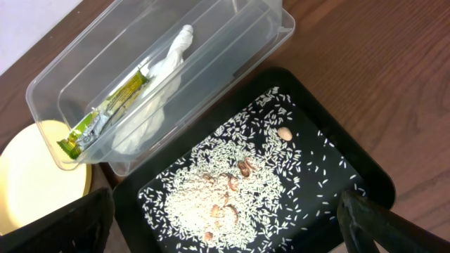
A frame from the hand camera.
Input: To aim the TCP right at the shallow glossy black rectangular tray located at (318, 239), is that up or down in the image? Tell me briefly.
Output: Down from the camera's view.
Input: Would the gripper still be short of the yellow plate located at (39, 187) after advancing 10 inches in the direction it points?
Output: No.
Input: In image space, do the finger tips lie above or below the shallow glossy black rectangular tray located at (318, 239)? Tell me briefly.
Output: The finger tips appear above the shallow glossy black rectangular tray located at (318, 239) in the camera image.
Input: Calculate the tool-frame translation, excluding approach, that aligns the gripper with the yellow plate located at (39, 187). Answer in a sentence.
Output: Move the gripper 11.5 inches to the left and 6.5 inches down.
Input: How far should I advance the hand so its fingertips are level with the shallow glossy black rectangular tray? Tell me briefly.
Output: Roughly 3.9 inches.
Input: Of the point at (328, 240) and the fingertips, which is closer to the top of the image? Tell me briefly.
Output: The fingertips are closer to the top edge than the point at (328, 240).
